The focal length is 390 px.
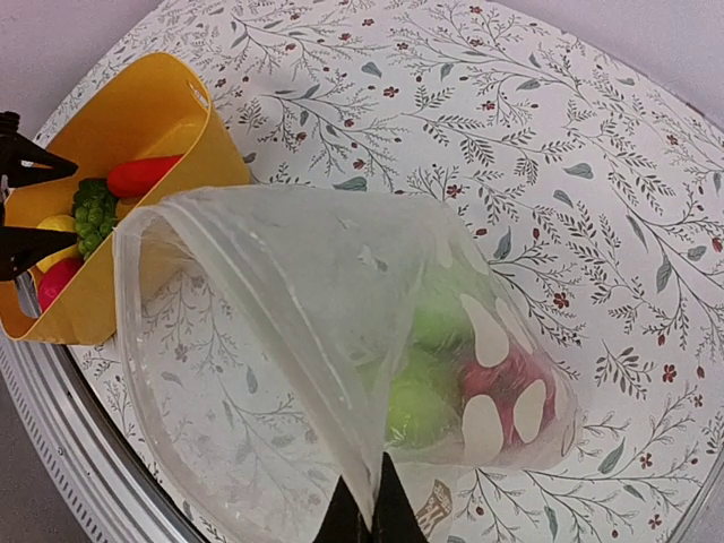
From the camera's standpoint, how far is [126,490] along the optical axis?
1.012 ft

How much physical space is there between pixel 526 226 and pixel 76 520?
23.44 inches

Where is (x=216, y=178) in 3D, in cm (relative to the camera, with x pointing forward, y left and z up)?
(31.3, 12.8, 7.9)

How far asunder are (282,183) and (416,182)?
0.14 metres

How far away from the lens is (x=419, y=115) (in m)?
0.38

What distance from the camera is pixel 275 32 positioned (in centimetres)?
46.8

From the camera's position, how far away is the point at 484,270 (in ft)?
1.01

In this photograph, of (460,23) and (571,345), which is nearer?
(571,345)

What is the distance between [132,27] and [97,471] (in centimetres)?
82.9

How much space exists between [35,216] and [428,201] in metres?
0.47

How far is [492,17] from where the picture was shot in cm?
41.0

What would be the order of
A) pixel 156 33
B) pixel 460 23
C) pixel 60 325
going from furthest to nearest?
1. pixel 156 33
2. pixel 460 23
3. pixel 60 325

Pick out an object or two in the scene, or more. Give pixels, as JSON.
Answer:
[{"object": "zipper strip", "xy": [213, 243]}]

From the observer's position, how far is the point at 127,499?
12.01 inches

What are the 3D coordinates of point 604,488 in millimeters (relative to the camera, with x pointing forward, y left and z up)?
(241, -200, -182)

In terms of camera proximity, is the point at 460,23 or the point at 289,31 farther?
the point at 289,31

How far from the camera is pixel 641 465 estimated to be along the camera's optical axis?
0.784 ft

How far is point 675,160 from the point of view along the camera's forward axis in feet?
1.02
